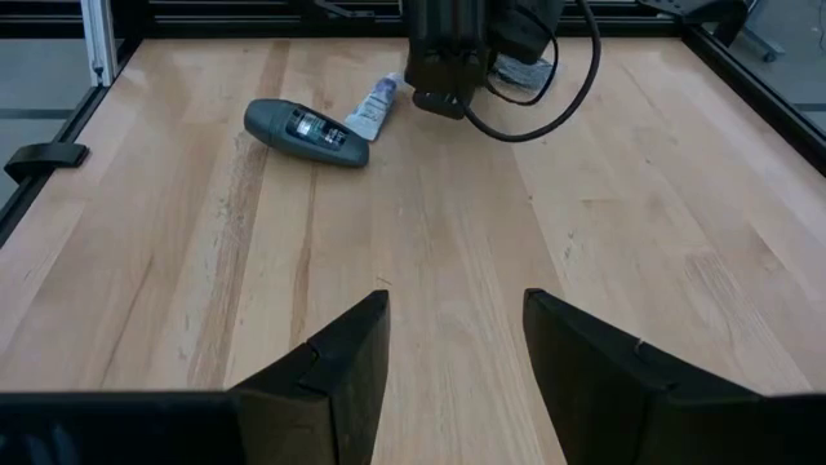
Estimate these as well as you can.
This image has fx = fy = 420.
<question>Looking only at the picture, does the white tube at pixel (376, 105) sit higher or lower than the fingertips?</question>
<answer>In the picture, the white tube at pixel (376, 105) appears higher than the fingertips.</answer>
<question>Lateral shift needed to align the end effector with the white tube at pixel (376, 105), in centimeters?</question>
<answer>Approximately 5.2 cm left.</answer>
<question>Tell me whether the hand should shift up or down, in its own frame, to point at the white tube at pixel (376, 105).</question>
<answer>Move up.</answer>
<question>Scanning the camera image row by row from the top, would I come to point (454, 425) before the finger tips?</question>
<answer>No.</answer>
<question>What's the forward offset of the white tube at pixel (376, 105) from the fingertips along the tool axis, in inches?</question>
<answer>Approximately 13.8 in.</answer>
